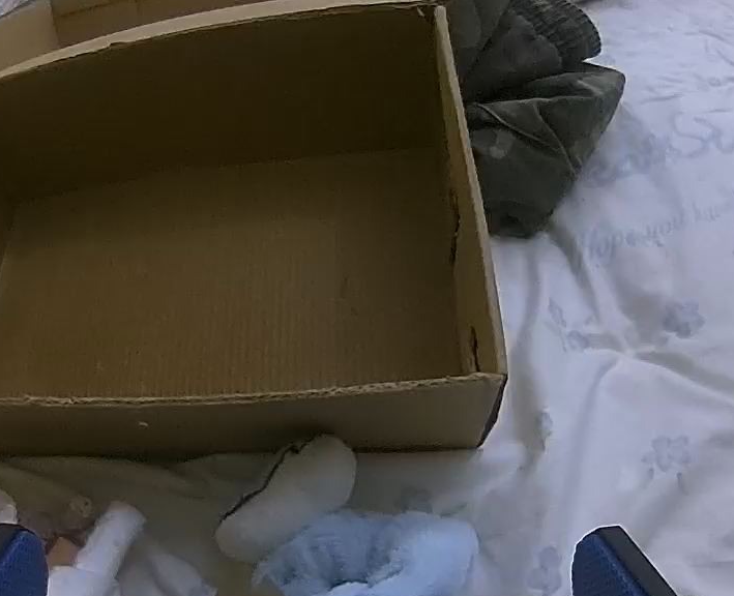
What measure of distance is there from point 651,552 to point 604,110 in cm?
25.1

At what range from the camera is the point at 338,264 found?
328 mm

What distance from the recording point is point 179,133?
1.117ft

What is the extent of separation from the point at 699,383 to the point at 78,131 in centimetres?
35.4

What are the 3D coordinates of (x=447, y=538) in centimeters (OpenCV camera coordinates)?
(2.6, 7.5, 19.0)

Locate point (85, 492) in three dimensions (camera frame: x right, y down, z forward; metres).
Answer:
(-0.128, 0.088, 0.262)

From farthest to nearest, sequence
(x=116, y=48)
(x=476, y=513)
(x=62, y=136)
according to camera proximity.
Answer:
(x=62, y=136) > (x=116, y=48) > (x=476, y=513)

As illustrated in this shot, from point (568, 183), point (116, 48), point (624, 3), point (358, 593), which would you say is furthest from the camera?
point (624, 3)

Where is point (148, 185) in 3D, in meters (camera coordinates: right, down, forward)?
(-0.132, -0.070, 0.369)

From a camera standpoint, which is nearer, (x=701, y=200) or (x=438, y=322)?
(x=438, y=322)

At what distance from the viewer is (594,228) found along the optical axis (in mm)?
351

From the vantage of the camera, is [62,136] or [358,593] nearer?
[358,593]

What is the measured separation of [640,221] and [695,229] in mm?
35

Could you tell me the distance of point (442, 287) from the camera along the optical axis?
316 mm

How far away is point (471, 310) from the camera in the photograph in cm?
24.9

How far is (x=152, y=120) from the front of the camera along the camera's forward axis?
0.328 m

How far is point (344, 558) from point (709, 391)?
0.618 ft

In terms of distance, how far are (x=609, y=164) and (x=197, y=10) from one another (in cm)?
31.1

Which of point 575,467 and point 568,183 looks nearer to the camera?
point 575,467

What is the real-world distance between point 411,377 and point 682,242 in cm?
18.1

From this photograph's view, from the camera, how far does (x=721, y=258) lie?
0.323 metres

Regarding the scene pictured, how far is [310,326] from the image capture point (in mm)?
312

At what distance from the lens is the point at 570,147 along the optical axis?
0.350m
